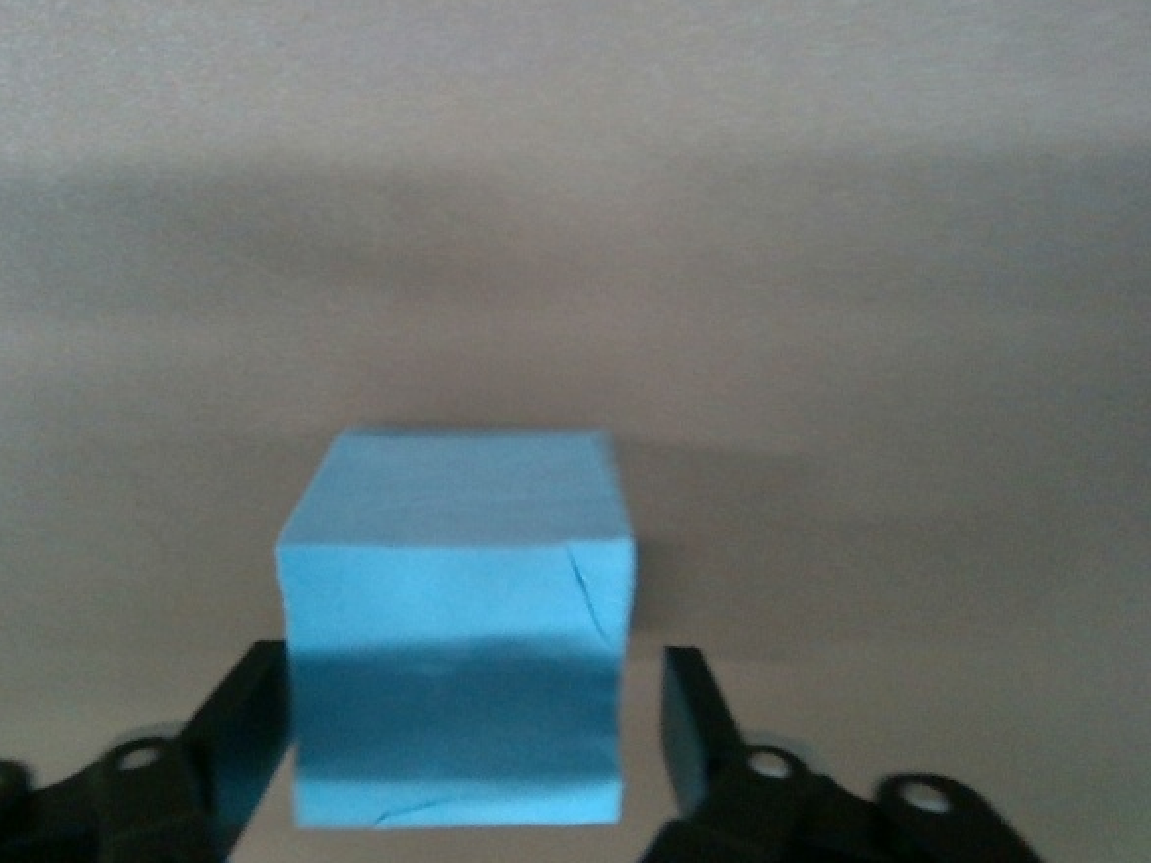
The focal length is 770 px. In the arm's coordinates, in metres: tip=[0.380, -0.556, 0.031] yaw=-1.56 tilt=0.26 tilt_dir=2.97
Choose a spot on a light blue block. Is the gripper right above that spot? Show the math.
Light blue block: pixel (457, 623)
Going straight down, the gripper lands at: (477, 702)
Gap right in the picture ≈ 0.000 m
Gap up in the picture ≈ 0.036 m
Picture right, in the arm's axes = (cos(yaw), sin(yaw)) = (cos(-1.56), sin(-1.56)) = (0.011, -1.000)
Picture up, in the arm's axes = (-sin(yaw), cos(yaw)) = (1.000, 0.011)
Move = gap right · picture right + gap up · picture up = 0.000 · (0.011, -1.000) + 0.036 · (1.000, 0.011) = (0.036, 0.000) m
Target = tip + move = (0.380, -0.556) + (0.036, 0.000) = (0.416, -0.556) m
Distance to move = √(0.036² + 0.000²) = 0.036 m
Lined up (within 0.02 m)? 0.036 ≥ 0.02, so no
